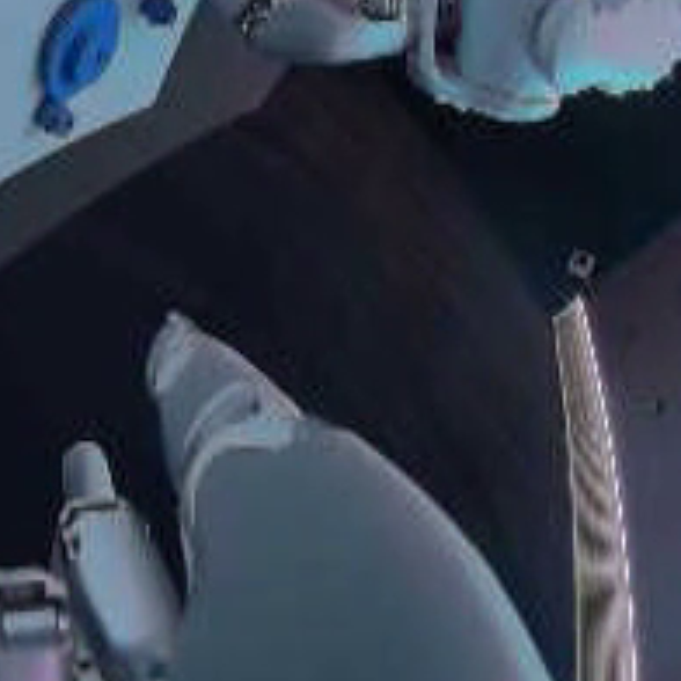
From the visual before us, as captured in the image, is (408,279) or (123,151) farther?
(408,279)

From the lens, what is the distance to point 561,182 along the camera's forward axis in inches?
103.76

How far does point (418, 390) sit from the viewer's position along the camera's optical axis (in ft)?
4.327

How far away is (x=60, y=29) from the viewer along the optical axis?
22.5cm

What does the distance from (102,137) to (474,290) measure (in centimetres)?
176.8

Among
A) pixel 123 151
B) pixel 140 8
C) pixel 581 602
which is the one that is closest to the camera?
pixel 140 8

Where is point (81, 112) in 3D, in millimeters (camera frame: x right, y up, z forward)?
(-181, 150, 316)

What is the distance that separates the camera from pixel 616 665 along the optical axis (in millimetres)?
1318

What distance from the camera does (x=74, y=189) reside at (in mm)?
390

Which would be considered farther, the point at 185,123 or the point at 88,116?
the point at 185,123

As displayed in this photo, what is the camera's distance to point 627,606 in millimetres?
1438

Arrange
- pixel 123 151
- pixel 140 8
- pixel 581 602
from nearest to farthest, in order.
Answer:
pixel 140 8
pixel 123 151
pixel 581 602

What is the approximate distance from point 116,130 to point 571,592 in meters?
1.851

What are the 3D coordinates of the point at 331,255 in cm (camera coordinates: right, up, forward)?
(-2.0, 18.3, 129.2)

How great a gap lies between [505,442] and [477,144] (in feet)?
5.125

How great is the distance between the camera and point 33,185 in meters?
0.319

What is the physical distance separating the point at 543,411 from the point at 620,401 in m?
0.426

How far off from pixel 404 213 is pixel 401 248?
0.713 ft

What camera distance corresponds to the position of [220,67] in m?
0.538

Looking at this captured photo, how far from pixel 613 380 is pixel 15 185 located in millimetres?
2473

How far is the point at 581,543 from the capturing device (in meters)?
1.725

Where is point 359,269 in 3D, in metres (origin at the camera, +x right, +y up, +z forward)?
(0.056, 0.162, 1.366)
